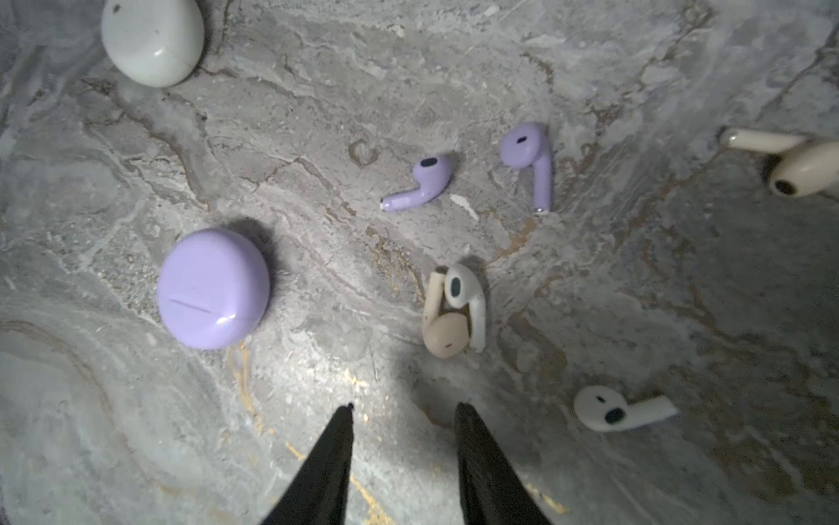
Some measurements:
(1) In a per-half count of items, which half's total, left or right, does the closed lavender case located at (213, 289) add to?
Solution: Left.
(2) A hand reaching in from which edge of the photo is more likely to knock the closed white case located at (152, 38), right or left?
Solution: Left.
